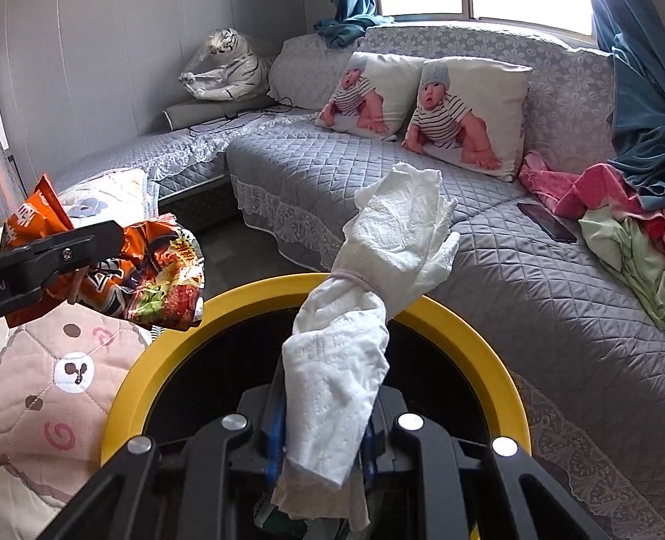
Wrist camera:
Q: Tell me how far into the scene the bin seen at (325, 538) sits, measured from the camera. Give it in millimeters. No need to be exact.
A: 222mm or so.
Q: distance from camera to the crumpled white paper towel seen at (350, 339) (millimeters)? No need to be exact.
A: About 91mm.
Q: If you stretched a string from the bin seen at (325, 538) straight to the surface at (135, 263), how long would it be (millimeters)? No need to be exact.
A: Close to 292mm.
Q: In this picture, how far from the camera is the surface at (432, 126) (millimeters)? No need to be exact.
A: Somewhere near 831mm.
Q: Please compare the surface at (135, 263) and the surface at (197, 95) and say which is nearer to the camera.
A: The surface at (135, 263) is closer.
Q: How far would I have to move to get from the crumpled white paper towel seen at (350, 339) to the surface at (314, 328) in a straight line (millimeters)? No need to be exact.
A: 21mm
Q: What distance separates the surface at (204, 114) from the camera (millimeters)? No need to be exact.
A: Around 1575mm.
Q: What depth does the camera see the surface at (165, 179) at (millimeters)? No need to be exact.
A: Looks like 1065mm.
